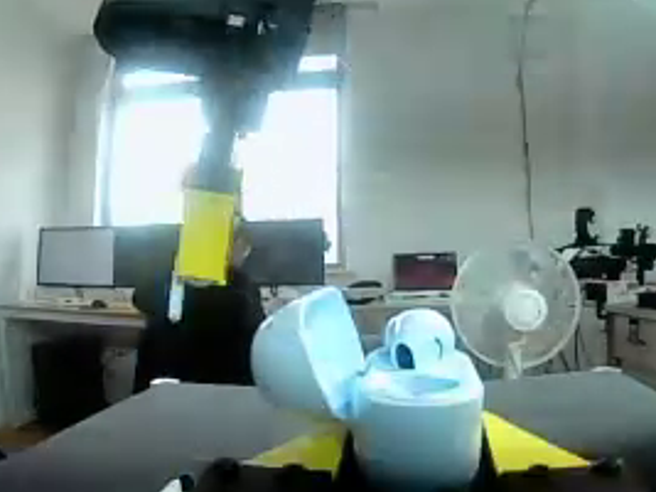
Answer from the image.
| depth to the point at [276, 247] | 2.57 metres |
| the earbud case seen at [396, 404] depth | 0.09 metres |
| estimated depth of the point at [556, 65] | 2.69 metres |
| depth to the point at [11, 126] | 2.56 metres |
| extra depth of the point at [367, 141] over the point at [644, 333] | 1.52 metres |
| the earbud case seen at [396, 404] to the lid seen at [305, 350] dist | 0.02 metres |
| depth of the point at [74, 210] | 3.06 metres |
| the lid seen at [305, 350] or the point at [72, 276] nearer camera | the lid seen at [305, 350] |
